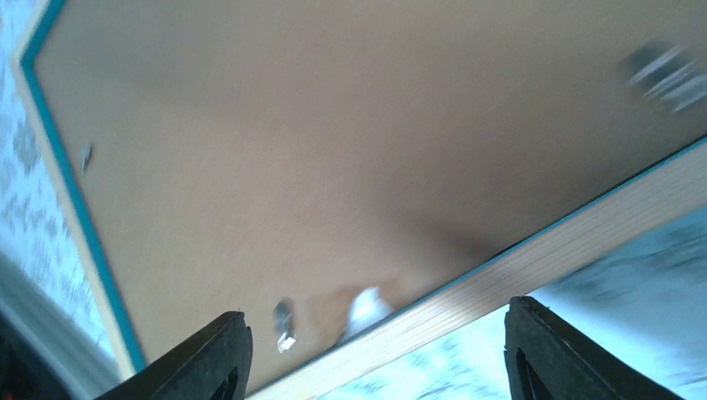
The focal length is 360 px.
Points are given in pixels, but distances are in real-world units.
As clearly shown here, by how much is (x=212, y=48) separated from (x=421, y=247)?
163 mm

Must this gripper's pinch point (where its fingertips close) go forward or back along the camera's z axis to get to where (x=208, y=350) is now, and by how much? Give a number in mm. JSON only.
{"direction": "back", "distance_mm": 26}

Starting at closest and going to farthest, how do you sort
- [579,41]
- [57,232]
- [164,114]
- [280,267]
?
[579,41]
[280,267]
[164,114]
[57,232]

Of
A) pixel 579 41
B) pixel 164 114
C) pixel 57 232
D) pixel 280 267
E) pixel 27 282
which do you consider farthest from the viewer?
pixel 27 282

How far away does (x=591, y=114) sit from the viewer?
0.120 meters

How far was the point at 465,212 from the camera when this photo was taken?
14.1 cm

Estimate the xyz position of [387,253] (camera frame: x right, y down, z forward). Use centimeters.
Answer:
(1.4, 2.2, 15.9)

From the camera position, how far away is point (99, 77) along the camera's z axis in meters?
0.259

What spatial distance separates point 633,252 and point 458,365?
7.7 cm

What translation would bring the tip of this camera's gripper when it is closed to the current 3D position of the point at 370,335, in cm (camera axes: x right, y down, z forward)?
(0.5, 2.3, 5.9)

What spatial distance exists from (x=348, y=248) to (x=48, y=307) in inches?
11.67

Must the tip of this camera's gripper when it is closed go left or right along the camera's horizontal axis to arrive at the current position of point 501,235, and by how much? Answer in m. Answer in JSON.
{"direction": "right", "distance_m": 0.054}

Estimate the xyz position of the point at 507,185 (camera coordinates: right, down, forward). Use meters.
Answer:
(0.057, -0.007, 0.134)

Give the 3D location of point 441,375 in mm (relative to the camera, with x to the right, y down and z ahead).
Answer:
(36, 73, 150)

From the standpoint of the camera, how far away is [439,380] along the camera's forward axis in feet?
0.494

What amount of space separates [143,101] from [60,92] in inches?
4.43

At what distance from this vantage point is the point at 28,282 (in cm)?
31.6

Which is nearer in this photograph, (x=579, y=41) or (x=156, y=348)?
(x=579, y=41)

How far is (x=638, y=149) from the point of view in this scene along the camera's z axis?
11.5 cm

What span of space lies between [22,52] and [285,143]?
0.299m

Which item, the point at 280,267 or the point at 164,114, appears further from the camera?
the point at 164,114

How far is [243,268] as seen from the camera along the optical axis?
197mm

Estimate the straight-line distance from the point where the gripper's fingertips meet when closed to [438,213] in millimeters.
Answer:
67

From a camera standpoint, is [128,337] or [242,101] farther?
[128,337]

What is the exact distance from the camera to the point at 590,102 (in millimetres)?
120

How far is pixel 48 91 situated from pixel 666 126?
404 mm

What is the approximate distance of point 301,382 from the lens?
6.82 inches
